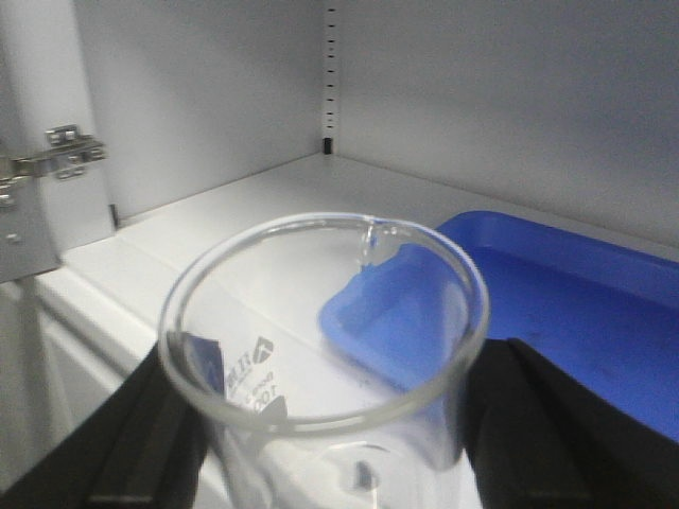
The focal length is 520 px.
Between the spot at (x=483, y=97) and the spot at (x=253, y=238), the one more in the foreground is the spot at (x=253, y=238).
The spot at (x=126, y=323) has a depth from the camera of 16.8 inches.
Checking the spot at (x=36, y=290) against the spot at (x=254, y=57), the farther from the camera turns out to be the spot at (x=254, y=57).
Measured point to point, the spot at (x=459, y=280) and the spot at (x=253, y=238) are 1.9 inches apart.
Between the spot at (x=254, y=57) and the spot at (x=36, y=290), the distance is 14.2 inches.
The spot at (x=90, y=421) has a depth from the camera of 3.3 inches.
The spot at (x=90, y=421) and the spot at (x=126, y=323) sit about 14.6 inches from each other.
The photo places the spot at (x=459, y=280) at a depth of 4.3 inches.
